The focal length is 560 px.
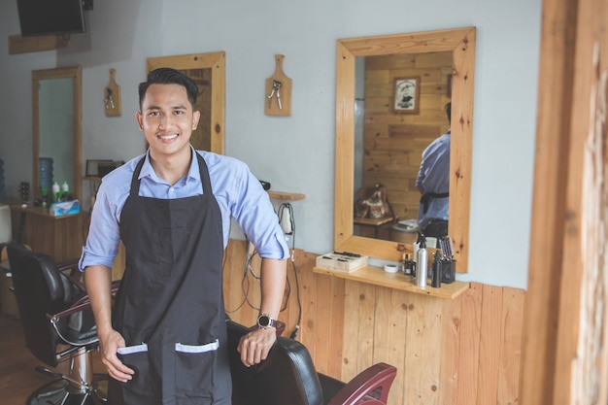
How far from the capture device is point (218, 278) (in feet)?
5.41

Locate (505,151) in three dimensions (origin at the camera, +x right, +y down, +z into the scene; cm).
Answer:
(85, -22, 236)

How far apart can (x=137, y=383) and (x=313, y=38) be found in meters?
1.93

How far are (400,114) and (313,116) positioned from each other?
0.50 m

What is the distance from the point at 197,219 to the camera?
1.63 metres

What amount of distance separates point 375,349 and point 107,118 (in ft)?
8.16

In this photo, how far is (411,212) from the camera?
104 inches

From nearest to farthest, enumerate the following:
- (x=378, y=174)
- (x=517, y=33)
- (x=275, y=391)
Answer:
(x=275, y=391), (x=517, y=33), (x=378, y=174)

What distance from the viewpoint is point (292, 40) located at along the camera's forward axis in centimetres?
297

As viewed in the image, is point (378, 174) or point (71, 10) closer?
point (378, 174)

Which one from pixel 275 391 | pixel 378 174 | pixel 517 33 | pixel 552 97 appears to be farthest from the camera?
pixel 378 174

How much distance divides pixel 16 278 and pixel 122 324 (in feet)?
4.59

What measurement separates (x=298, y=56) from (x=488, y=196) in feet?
4.04

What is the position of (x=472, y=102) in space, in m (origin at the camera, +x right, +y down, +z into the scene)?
(0.72, -0.43, 2.40)

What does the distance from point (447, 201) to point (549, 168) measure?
6.17 feet

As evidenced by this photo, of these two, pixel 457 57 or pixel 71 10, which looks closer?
pixel 457 57

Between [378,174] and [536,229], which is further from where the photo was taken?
[378,174]

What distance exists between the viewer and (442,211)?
2.55 metres

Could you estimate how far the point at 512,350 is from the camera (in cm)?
241

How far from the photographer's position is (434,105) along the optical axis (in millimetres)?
2518

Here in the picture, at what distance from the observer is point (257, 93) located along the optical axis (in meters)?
3.15

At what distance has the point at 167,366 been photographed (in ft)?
5.29

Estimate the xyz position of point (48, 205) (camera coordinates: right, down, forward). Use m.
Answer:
(-1.93, 0.02, 4.23)
